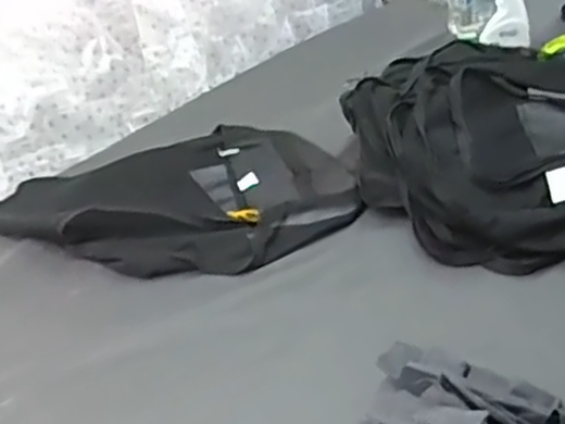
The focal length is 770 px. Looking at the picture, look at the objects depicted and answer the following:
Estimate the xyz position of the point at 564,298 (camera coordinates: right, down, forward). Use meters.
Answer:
(0.367, 0.111, 0.965)

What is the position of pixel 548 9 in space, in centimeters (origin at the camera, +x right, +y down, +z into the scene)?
(80.6, -61.6, 231.6)

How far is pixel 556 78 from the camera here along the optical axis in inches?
52.21

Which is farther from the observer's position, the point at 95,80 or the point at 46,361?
the point at 95,80

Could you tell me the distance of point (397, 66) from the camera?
1.507m

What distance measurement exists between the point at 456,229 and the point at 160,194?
1.830ft

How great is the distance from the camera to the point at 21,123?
5.354ft

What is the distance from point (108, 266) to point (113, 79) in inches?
35.79

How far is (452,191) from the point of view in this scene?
1038 millimetres

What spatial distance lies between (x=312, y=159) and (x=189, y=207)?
24.5 cm

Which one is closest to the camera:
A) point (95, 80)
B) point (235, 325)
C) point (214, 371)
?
point (214, 371)

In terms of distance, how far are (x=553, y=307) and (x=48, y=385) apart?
62.4 cm

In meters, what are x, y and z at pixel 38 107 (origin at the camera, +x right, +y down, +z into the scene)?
(-0.501, -0.214, 1.727)

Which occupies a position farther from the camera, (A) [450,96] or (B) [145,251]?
(A) [450,96]

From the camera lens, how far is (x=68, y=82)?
1744 millimetres

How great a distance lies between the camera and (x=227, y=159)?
1466 millimetres

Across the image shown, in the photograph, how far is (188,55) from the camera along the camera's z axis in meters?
1.899

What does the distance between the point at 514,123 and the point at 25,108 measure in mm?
986

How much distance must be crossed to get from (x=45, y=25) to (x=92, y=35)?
0.355 ft

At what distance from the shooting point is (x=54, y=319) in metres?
1.051

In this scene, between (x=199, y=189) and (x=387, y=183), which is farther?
(x=199, y=189)

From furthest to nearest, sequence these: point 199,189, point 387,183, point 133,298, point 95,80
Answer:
point 95,80
point 199,189
point 387,183
point 133,298

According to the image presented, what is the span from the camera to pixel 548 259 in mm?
986
